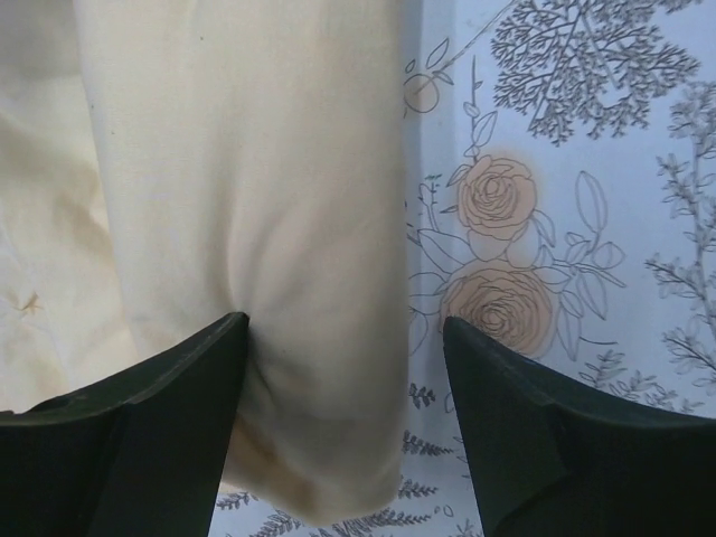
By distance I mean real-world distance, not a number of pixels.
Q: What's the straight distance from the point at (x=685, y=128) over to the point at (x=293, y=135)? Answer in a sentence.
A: They're about 0.121 m apart.
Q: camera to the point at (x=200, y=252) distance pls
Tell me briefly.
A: Roughly 0.146 m from the viewpoint.
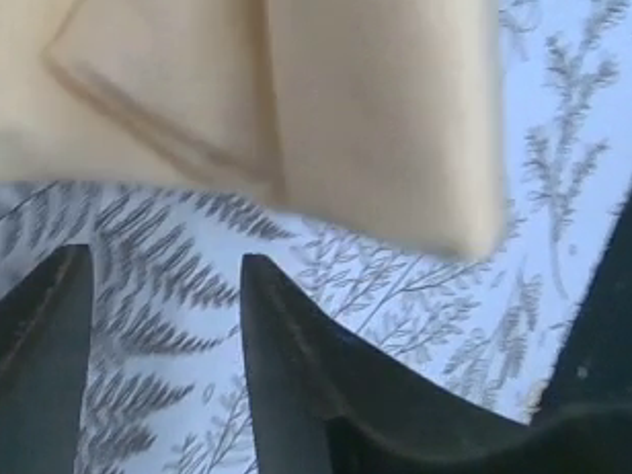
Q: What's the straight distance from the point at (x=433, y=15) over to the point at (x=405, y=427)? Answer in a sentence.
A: They're about 0.062 m apart.
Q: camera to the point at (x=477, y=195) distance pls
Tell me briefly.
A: Roughly 0.122 m from the viewpoint.
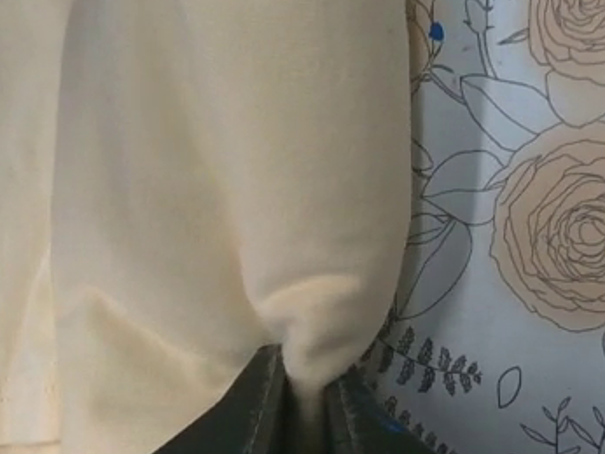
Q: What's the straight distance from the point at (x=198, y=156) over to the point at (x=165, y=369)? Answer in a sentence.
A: They're about 0.048 m apart.
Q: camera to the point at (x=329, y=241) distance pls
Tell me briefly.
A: Roughly 0.125 m from the viewpoint.
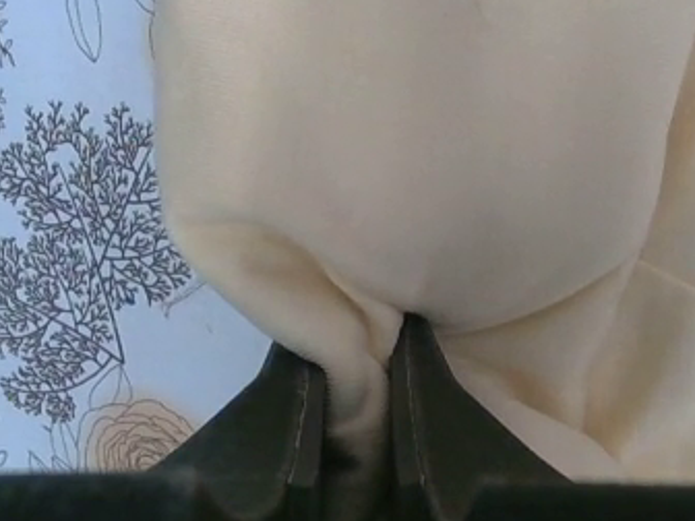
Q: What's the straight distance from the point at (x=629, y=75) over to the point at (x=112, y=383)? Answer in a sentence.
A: They're about 0.139 m apart.
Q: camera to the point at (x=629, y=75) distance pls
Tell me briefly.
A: Roughly 0.134 m from the viewpoint.
